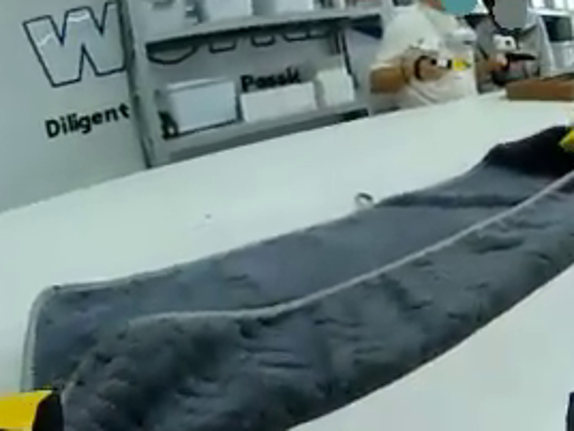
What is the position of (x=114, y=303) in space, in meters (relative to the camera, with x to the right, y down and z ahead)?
(-0.139, 0.071, 0.343)

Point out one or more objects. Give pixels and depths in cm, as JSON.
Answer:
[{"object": "long grey towel", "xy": [322, 307], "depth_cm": 29.6}]

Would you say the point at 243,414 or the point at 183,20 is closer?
the point at 243,414

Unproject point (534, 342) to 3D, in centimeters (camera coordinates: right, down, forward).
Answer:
(14.1, 7.4, 22.7)

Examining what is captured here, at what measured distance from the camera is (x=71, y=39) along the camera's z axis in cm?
239.5

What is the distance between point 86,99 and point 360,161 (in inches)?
90.15

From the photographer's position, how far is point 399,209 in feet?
1.57

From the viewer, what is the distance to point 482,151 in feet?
2.26

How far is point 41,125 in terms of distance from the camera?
241.5 centimetres

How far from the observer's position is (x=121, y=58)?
2556mm

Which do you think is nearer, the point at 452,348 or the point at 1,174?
the point at 452,348

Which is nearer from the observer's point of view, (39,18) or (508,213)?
(508,213)

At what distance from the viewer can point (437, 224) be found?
16.37 inches

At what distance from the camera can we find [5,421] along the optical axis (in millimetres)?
84

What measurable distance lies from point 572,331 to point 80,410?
27.6 cm

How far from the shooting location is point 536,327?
239 mm

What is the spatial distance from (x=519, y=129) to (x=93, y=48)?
2485mm

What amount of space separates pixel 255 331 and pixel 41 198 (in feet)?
8.77
